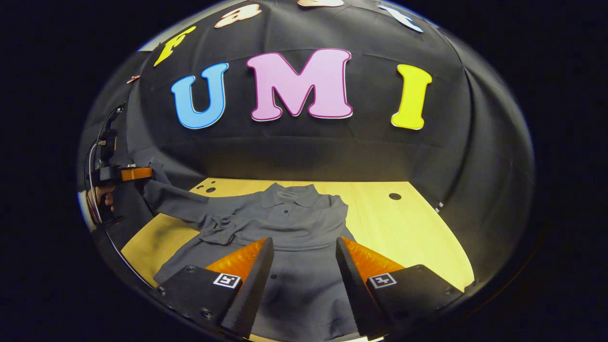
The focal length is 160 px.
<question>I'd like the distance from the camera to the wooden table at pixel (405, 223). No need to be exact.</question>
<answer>40 centimeters</answer>
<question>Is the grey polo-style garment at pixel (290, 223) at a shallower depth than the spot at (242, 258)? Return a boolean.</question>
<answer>false</answer>
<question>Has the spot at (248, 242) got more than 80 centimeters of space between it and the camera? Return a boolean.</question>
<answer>false</answer>
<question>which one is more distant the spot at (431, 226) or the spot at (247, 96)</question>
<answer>the spot at (247, 96)</answer>
